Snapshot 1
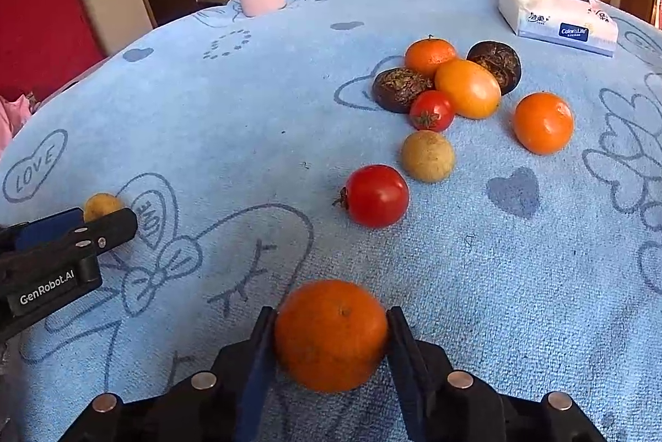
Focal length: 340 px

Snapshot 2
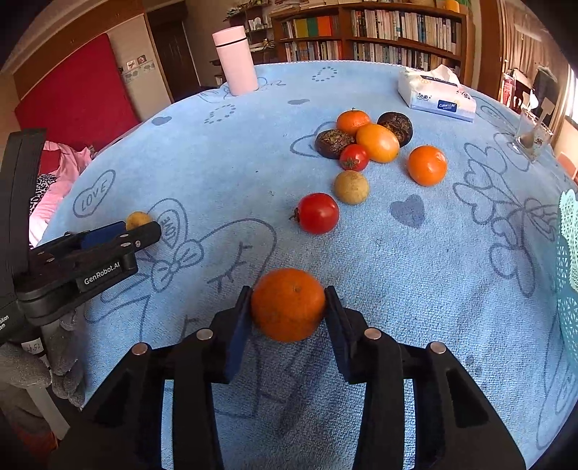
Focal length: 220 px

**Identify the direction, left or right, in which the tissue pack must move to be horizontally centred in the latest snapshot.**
Left.

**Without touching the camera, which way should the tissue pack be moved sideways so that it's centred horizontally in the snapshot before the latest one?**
Left.

